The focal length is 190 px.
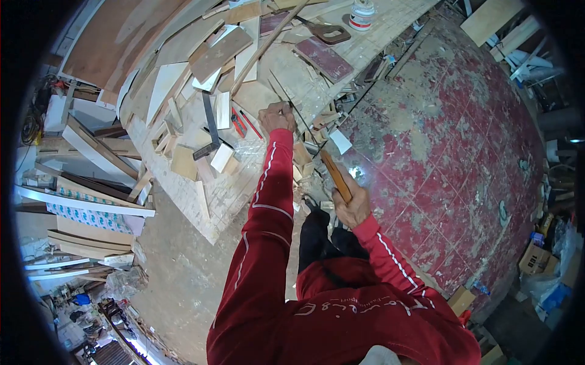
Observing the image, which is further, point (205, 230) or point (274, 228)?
point (205, 230)

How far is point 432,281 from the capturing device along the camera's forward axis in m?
1.161

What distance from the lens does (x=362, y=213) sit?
0.361 meters

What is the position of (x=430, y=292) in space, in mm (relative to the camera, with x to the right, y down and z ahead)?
(277, 225, 288)

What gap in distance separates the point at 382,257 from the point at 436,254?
1.213 m

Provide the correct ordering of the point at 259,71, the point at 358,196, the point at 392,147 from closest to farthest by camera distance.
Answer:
the point at 358,196 → the point at 259,71 → the point at 392,147

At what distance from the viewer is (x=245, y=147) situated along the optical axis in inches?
22.53

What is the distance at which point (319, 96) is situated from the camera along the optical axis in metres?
0.532

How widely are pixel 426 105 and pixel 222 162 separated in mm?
1342

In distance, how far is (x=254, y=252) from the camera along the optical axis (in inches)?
10.80

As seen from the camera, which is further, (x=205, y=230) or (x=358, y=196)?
(x=205, y=230)

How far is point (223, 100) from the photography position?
532mm

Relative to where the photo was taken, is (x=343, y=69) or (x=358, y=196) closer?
(x=358, y=196)

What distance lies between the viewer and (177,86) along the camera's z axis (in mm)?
535

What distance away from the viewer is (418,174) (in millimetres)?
1086

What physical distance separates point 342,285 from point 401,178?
92.2cm

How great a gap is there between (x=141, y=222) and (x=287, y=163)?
2183mm

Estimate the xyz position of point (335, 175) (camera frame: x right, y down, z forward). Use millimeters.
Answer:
(70, -27, 393)

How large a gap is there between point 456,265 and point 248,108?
1837 mm

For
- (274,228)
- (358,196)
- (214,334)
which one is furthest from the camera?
(358,196)

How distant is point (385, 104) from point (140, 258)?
10.047 ft

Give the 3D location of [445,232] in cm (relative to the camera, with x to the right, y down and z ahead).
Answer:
(110.2, 33.9, 110.9)

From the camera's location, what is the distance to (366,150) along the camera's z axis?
1117mm
